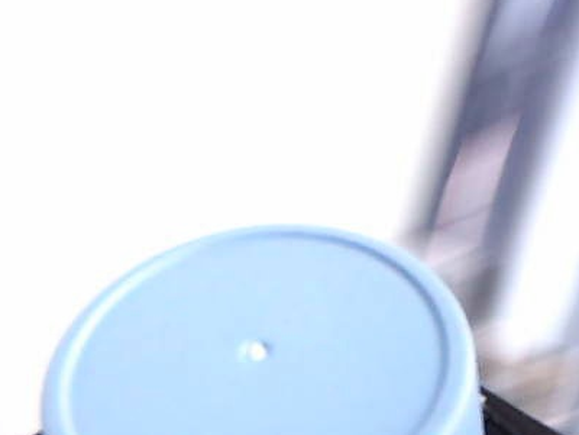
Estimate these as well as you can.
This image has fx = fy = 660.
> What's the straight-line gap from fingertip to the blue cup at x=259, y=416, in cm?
Close to 5.1 centimeters.
